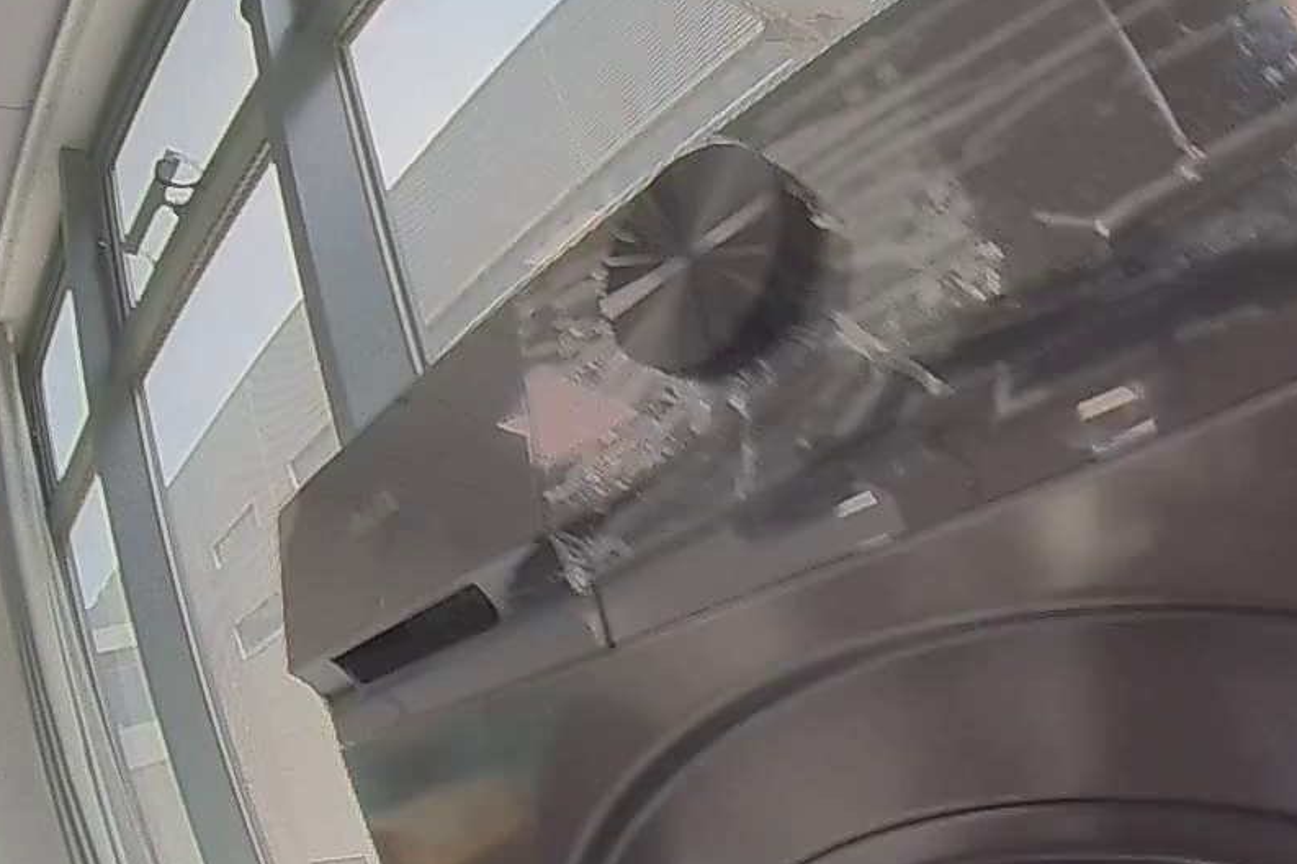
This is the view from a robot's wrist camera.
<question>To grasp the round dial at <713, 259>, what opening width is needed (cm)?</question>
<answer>Approximately 6.1 cm.</answer>
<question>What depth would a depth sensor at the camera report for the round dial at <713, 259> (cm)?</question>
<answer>Approximately 19.7 cm.</answer>
